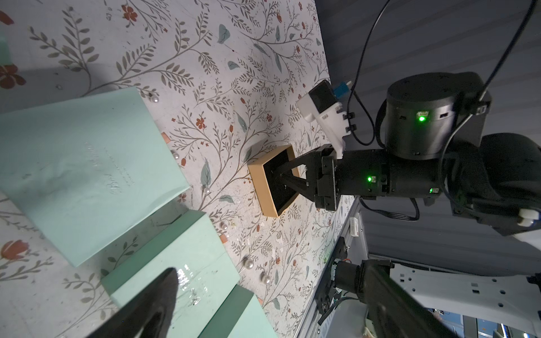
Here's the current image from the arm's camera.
Q: I'm wondering how far the spot at (287, 223) is from the spot at (279, 234). Answer in mm. A rough figure will do. Say it as you would aloud.
A: Twenty-eight millimetres.
Q: Compute the depth of the spot at (279, 234) in camera coordinates. Answer in mm. A rough figure will do. Say it as you would aloud.
A: Three hundred forty-eight millimetres.
Q: Would you say the spot at (290, 228) lies more than 300 millimetres from where the camera is?
A: Yes.
Q: Tell me how far it is between the spot at (127, 40) and the spot at (290, 228). Answer in mm. A rough figure will do. Say it as you would aloud.
A: Three hundred forty-six millimetres.
Q: farther from camera: the spot at (372, 69) than the spot at (287, 223)?
A: Yes.
Q: Is it the case that the spot at (127, 40) lies farther from the camera than the spot at (486, 284)?
A: No.
Q: If I'm looking through this camera, how far away is the spot at (420, 231) in mm? A rough figure will do. Say it as you would aloud.
A: Six hundred forty-seven millimetres.
